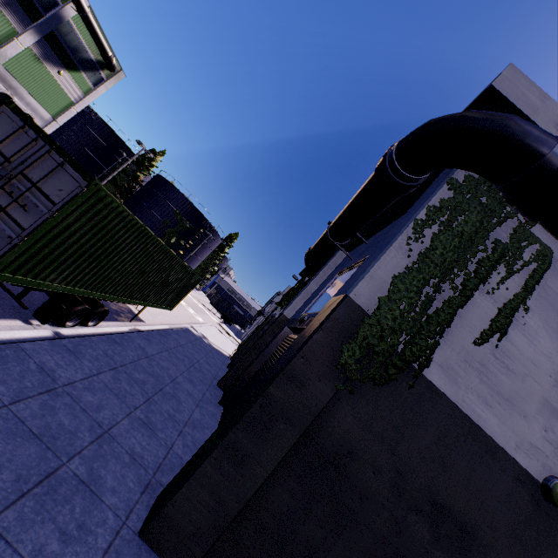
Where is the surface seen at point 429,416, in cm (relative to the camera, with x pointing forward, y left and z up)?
(535, -288, -263)

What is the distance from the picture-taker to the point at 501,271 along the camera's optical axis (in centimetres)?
598

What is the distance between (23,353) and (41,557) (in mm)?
3682

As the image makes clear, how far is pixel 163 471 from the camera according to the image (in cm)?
574

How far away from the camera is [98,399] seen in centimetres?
602

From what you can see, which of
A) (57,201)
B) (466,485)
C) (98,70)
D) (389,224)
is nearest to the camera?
(57,201)

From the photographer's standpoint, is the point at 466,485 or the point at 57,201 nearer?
the point at 57,201

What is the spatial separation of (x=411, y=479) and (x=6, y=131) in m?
9.61

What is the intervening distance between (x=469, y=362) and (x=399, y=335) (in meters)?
2.07

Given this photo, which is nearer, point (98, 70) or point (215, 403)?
point (215, 403)

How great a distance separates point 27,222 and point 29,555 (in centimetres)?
455

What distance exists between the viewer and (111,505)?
4215mm

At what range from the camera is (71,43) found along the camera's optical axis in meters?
28.3

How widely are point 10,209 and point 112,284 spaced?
3751mm

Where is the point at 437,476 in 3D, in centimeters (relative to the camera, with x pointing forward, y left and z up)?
(520, -295, -368)

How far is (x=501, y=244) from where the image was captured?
5.95 metres

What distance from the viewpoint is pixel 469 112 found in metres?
5.19

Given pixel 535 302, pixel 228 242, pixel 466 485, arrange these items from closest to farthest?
pixel 466 485 → pixel 535 302 → pixel 228 242

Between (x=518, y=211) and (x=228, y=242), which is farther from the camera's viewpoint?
(x=228, y=242)

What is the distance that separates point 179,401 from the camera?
29.8 ft

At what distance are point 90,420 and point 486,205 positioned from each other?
8772mm

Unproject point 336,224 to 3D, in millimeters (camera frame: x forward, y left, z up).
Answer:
(10945, -2275, 2138)

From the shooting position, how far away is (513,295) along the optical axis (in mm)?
5883
